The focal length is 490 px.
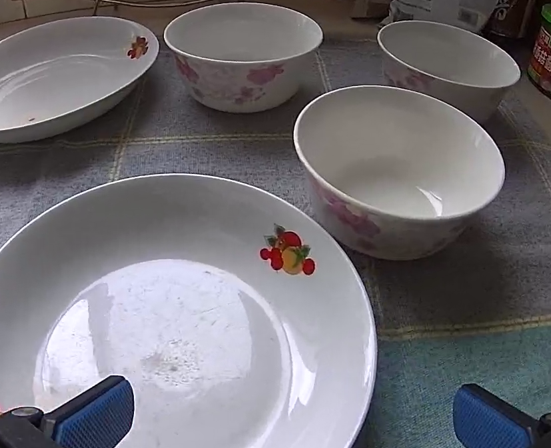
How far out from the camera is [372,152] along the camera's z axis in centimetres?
28.8

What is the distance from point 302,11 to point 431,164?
0.300 metres

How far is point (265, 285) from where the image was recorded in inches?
9.25

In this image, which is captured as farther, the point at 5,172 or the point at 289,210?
the point at 5,172

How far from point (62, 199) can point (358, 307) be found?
191mm

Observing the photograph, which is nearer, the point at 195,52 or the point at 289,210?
the point at 289,210

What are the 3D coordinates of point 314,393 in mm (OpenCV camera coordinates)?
(15, 68, 192)

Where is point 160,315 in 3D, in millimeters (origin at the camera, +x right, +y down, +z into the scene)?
(-53, 42, 224)

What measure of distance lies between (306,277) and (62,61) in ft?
1.017

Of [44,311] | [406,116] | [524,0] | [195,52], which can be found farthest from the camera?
[524,0]

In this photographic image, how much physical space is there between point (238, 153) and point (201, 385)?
164 millimetres

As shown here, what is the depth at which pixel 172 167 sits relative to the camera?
30.6cm

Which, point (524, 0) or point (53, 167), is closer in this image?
point (53, 167)

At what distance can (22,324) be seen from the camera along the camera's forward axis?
8.16 inches

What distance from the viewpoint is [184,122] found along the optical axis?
0.341 metres

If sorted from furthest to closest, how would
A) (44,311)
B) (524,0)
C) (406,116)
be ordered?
(524,0), (406,116), (44,311)

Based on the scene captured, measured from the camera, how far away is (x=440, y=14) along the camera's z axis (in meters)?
0.440

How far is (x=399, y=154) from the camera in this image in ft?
0.945

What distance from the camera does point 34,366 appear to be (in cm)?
20.0

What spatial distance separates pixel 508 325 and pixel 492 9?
343mm

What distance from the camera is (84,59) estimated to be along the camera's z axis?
39.4 centimetres

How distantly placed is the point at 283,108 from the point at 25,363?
24.5 cm

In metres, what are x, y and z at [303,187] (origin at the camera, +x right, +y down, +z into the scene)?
(0.017, -0.022, 0.297)
